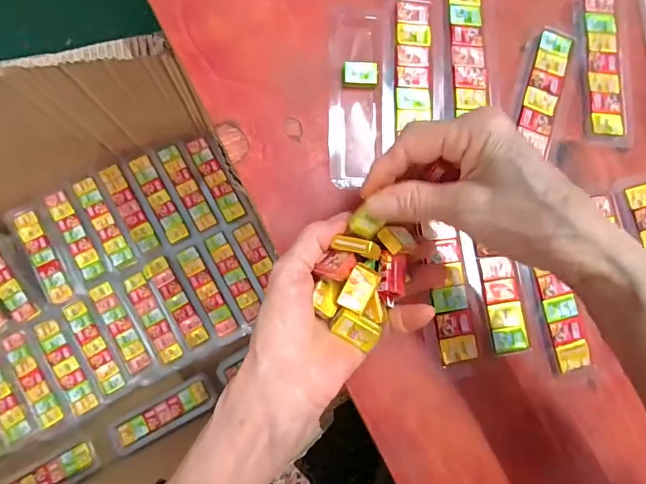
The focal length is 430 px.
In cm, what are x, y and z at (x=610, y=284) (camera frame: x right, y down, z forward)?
(12.3, 1.8, 18.5)

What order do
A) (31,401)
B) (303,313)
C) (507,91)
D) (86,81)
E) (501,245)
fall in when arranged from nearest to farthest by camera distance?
(501,245)
(303,313)
(507,91)
(86,81)
(31,401)

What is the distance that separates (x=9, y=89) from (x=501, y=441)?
501 millimetres

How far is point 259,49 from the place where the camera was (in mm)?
317

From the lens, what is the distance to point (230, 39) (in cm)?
31.4

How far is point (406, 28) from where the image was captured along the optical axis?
323 mm

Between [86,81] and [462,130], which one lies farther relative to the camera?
[86,81]

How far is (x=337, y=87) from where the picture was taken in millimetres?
317

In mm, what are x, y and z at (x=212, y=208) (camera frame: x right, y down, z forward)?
(-147, -44, 571)

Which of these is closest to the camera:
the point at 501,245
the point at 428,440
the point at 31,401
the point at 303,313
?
the point at 501,245

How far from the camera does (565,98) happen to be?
0.334 meters

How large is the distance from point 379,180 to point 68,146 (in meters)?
0.455

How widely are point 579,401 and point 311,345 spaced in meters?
0.220

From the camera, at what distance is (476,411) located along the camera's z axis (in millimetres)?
303

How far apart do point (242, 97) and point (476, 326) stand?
0.765 ft

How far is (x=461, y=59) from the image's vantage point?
0.328 metres

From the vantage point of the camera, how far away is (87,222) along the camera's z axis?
559mm

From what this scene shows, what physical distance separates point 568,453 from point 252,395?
24.2 centimetres

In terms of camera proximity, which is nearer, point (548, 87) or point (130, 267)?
point (548, 87)

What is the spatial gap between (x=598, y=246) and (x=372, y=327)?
118 mm

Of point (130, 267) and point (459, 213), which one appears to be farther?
point (130, 267)

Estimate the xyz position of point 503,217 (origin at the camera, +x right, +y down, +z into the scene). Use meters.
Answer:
(0.083, -0.011, 0.197)

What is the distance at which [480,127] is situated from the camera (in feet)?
0.657
